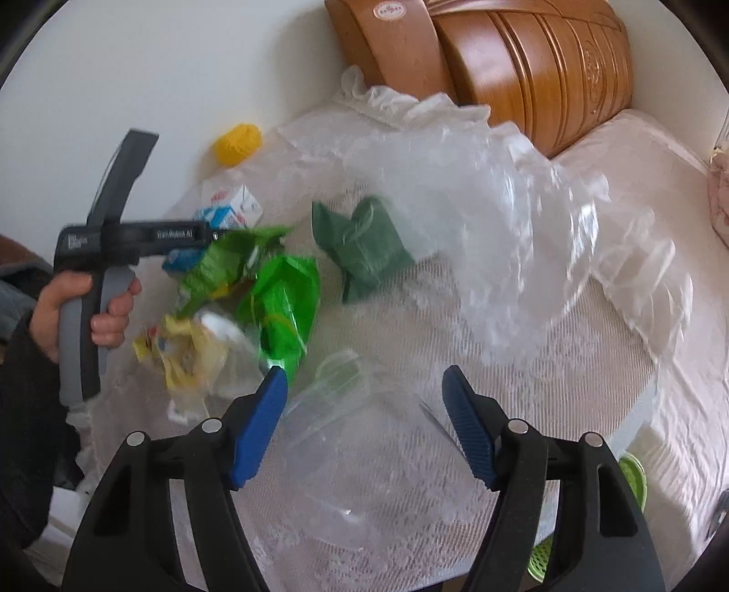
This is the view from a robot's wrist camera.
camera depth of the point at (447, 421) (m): 0.151
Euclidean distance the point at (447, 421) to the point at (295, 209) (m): 0.235
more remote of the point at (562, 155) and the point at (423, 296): point at (562, 155)
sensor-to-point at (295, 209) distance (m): 0.270
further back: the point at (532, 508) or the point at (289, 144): point at (289, 144)
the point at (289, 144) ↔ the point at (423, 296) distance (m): 0.317
